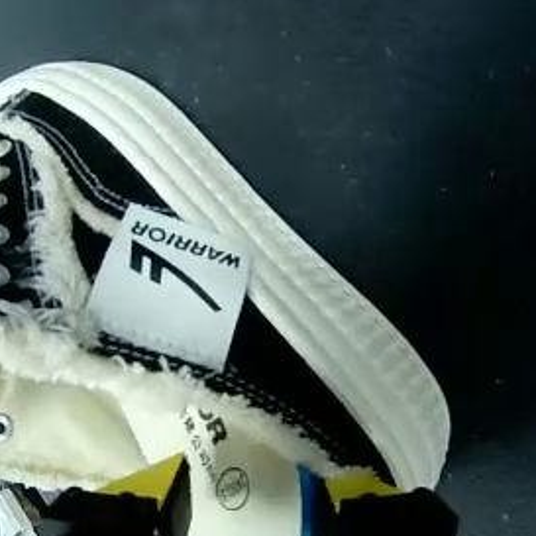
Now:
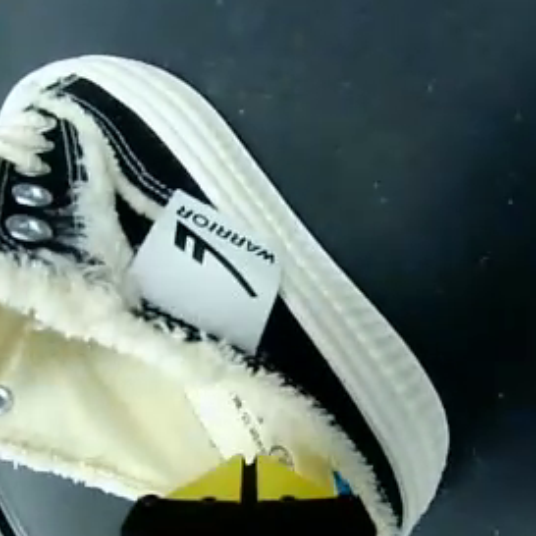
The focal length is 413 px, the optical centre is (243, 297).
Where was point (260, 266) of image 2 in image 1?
[223, 274]
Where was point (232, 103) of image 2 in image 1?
[186, 92]
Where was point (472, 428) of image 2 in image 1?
[470, 415]
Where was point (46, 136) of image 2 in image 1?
[1, 162]
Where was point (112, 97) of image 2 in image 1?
[63, 108]
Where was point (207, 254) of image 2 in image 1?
[165, 272]
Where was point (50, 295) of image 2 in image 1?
[9, 349]
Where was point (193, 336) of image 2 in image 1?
[154, 367]
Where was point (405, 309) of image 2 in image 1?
[388, 295]
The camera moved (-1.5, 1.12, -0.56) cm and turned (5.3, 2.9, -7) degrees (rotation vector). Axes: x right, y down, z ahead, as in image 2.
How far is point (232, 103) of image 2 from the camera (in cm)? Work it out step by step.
Match in image 1: (186, 92)
Lens distortion: too large to triangulate
Depth ≈ 14.7 cm
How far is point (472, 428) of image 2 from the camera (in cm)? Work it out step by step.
Match in image 1: (470, 415)
Lens distortion: too large to triangulate
Depth ≈ 11.1 cm
